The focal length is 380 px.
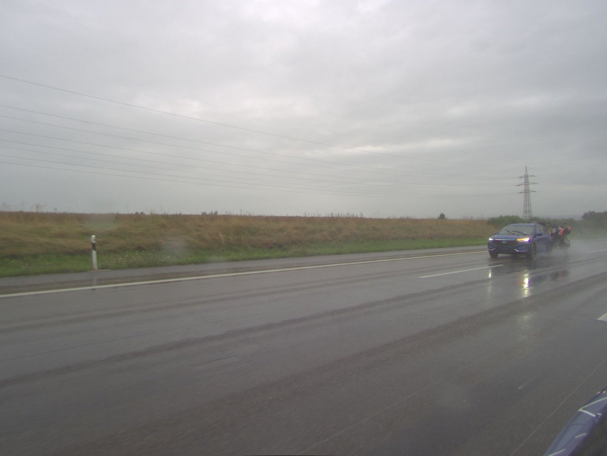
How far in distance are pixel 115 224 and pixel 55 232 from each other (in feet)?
10.8

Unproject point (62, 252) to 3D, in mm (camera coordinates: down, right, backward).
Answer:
(887, -9224, -14044)

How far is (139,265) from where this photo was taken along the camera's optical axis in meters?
13.1

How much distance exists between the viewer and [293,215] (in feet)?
104

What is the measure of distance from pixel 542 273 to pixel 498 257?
5.64m

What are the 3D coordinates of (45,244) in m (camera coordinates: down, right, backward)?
(0.59, -9.86, -13.99)

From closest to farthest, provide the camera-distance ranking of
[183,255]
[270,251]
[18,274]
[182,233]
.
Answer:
[18,274] → [183,255] → [182,233] → [270,251]

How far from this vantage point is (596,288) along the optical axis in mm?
9238

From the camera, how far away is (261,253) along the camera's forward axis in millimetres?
17002

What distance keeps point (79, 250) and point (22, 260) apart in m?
1.98

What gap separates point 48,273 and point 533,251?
19.1m

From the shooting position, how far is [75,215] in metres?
20.6

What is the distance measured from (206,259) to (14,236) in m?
7.12

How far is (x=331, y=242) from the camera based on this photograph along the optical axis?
2356cm

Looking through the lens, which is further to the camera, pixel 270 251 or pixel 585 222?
pixel 585 222

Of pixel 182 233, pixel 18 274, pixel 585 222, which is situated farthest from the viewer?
pixel 585 222

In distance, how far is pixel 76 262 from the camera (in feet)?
44.8

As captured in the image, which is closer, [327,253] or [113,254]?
[113,254]

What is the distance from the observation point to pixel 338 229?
2631cm

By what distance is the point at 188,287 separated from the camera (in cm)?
871

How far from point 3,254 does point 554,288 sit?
16846 millimetres

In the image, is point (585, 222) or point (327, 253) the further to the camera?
point (585, 222)

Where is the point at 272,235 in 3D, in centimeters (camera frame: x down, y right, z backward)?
(44, -180, -2185)
